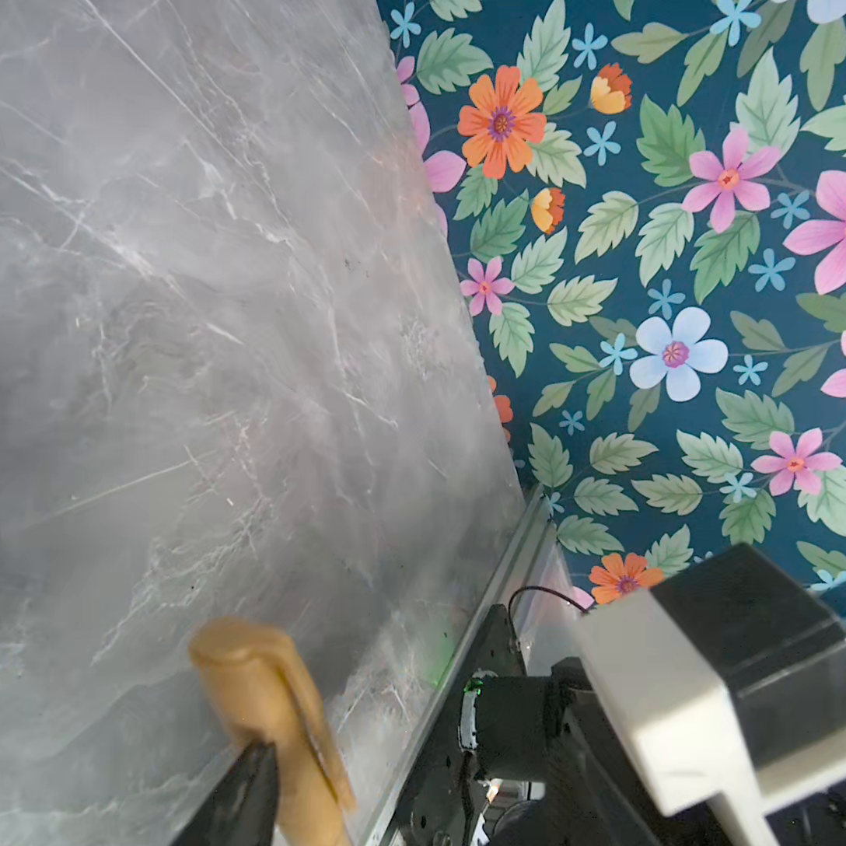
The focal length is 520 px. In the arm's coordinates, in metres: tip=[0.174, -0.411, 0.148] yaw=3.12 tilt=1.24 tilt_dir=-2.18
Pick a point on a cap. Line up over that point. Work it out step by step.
Cap: at (258, 694)
Where the gripper would land: (315, 771)
Offset right in the image ≈ -0.021 m
Offset up in the image ≈ 0.013 m
Image right, in the arm's axes = (cos(yaw), sin(yaw)) = (cos(3.12), sin(3.12)) = (-1.000, 0.022)
Image up, in the arm's axes = (-sin(yaw), cos(yaw)) = (-0.022, -1.000)
Move = offset right * image right + offset up * image up = -0.021 * (-1.000, 0.022) + 0.013 * (-0.022, -1.000) = (0.021, -0.013) m
New position = tip + move = (0.174, -0.411) + (0.021, -0.013) = (0.195, -0.424) m
Distance to move = sqrt(0.021^2 + (-0.013)^2) = 0.025 m
Lined up before moving (within 0.02 m)? 0.025 >= 0.02, so no
